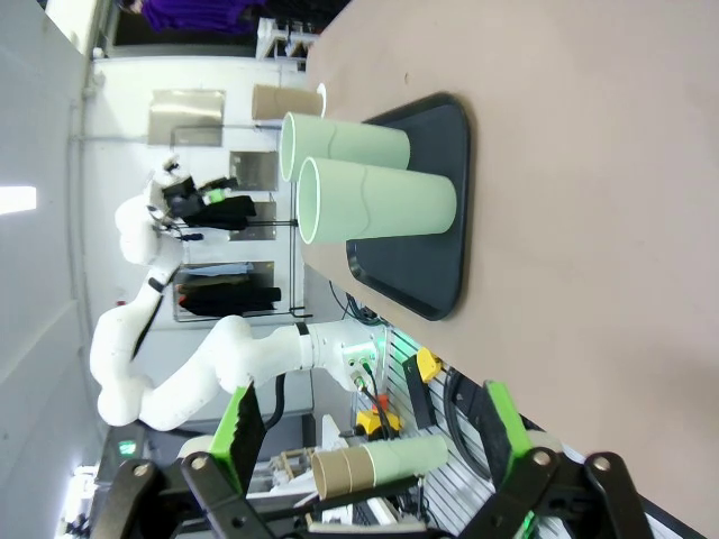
**Question:** Compare pixel 633,446 with pixel 252,253: which one is closer to the camera?
**Answer:** The nearer one is pixel 633,446.

**Question:** depth of pixel 403,56
**Answer:** It's roughly 20.3 inches from the lens.

**Question:** What's the z-distance of pixel 280,338 from the camera?
**Answer:** The depth is 36.6 inches.

**Question:** Please estimate how far pixel 589,487 lies from pixel 280,338.
**Answer:** Just about 34.8 inches.

**Question:** Using depth, how far is pixel 365,265 from pixel 403,56?
**Answer:** 13.2 inches or so.

**Question:** How far is pixel 365,265 from where the picture was taken?
**Answer:** I'd say 26.5 inches.

**Question:** Can you see whether pixel 589,487 or pixel 273,171 is farther from the camera?
**Answer:** Farther: pixel 273,171

